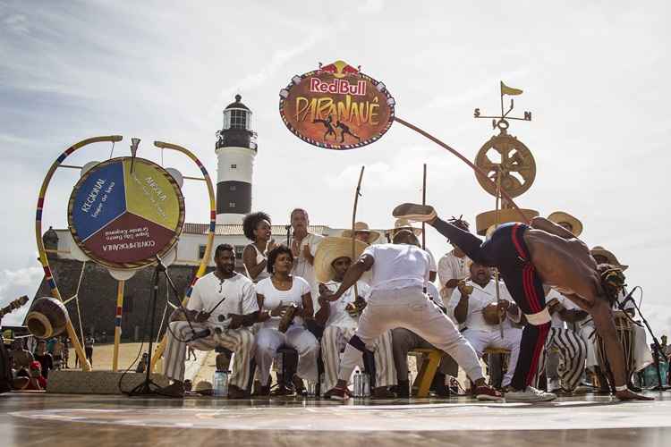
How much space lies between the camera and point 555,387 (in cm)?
748

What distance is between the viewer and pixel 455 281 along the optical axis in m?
7.86

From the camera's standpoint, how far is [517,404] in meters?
4.67

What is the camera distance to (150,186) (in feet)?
25.7

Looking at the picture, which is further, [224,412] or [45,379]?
[45,379]

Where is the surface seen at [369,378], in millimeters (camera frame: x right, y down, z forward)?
(338, 1524, 7305)

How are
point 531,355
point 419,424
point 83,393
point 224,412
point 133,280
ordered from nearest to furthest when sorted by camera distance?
point 419,424 < point 224,412 < point 531,355 < point 83,393 < point 133,280

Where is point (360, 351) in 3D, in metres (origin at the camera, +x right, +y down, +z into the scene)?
(0.21, 1.05, 6.08)

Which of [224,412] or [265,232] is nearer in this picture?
[224,412]

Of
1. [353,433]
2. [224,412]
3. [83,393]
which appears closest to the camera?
[353,433]

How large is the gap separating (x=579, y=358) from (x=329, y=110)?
3.91 m

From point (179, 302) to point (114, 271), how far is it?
170 centimetres

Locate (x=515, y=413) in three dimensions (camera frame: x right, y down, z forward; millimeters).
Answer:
(776, 818, 3203)

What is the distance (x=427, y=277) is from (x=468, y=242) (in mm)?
820

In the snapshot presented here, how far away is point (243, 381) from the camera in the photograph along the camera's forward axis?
6.63m

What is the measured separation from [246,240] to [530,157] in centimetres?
4134

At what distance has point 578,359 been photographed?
7316 mm

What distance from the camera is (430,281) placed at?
7359mm

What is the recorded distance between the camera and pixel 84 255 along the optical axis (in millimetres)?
7812

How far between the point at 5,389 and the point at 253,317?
7.07ft

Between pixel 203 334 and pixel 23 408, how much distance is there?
3.06m

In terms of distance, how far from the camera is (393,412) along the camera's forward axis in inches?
131

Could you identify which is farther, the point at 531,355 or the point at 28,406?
the point at 531,355
